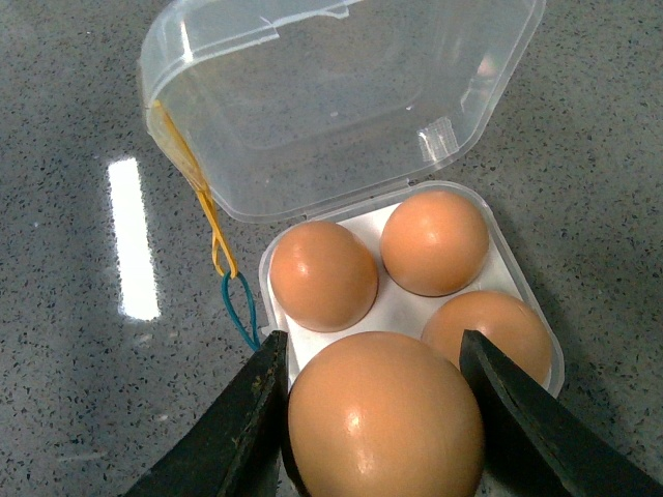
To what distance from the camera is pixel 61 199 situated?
0.25 meters

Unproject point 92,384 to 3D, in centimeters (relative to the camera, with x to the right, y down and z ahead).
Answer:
(-11.8, 6.5, 20.2)

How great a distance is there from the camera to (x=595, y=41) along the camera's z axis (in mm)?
252

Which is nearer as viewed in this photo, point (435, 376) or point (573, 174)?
point (435, 376)

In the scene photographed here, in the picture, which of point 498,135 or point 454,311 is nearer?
point 454,311

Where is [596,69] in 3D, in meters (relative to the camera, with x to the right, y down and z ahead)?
(0.157, -0.109, 0.243)

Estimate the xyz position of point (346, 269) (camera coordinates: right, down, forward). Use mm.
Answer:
(5, 6, 152)

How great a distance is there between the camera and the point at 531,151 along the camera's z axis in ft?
0.74

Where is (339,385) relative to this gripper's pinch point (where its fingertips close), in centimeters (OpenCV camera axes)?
(-0.7, 0.2, -2.4)

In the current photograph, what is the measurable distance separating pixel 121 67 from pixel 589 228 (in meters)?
0.32

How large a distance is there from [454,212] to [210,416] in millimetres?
113

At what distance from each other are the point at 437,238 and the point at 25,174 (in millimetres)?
264

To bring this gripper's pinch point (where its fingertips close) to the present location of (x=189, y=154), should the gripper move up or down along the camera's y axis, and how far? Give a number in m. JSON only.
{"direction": "up", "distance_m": 0.050}

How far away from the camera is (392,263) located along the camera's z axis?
163 mm

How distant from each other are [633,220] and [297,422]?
20.5 centimetres

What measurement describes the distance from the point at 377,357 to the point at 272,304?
96mm

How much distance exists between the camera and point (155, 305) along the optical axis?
215 mm

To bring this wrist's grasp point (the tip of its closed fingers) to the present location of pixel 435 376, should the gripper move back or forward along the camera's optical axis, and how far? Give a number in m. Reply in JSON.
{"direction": "back", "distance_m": 0.023}

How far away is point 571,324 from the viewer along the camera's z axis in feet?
0.61

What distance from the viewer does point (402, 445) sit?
7.0cm

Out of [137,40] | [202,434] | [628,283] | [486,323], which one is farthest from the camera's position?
[137,40]

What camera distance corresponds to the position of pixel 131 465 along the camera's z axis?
0.18 meters

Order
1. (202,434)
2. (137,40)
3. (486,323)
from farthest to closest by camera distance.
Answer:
(137,40) → (486,323) → (202,434)

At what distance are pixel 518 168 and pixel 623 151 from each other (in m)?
0.06

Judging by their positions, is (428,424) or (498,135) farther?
(498,135)

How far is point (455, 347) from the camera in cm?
13.6

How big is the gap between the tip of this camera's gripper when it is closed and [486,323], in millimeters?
53
